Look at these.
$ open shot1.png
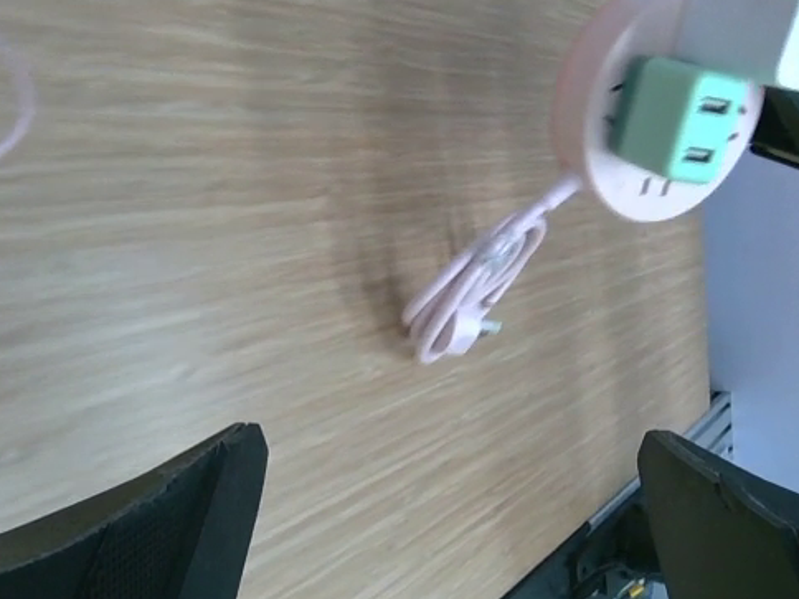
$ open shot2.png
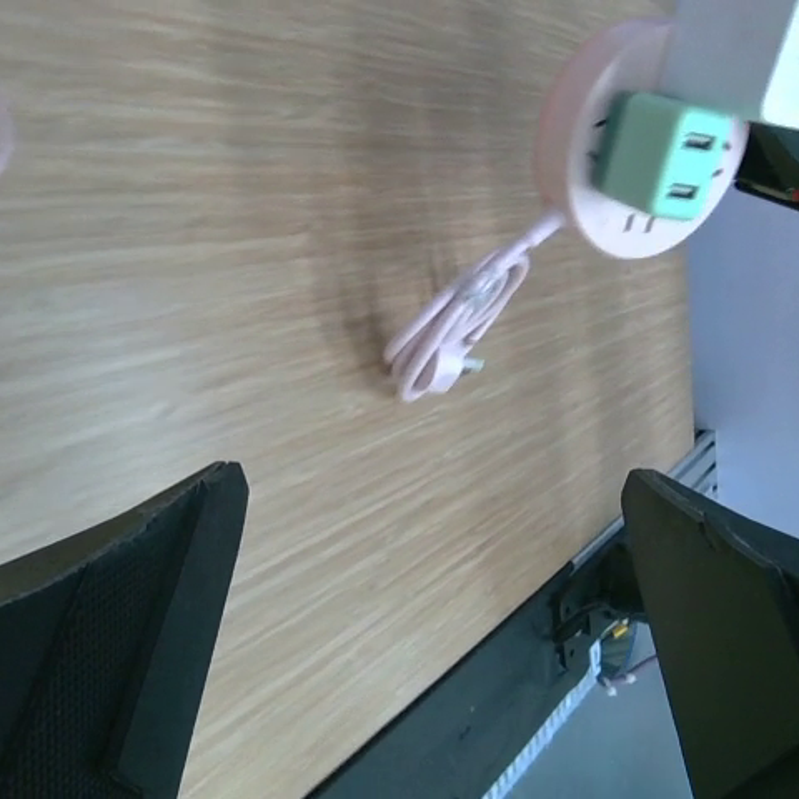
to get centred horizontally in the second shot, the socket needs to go left.
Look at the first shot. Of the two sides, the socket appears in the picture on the right.
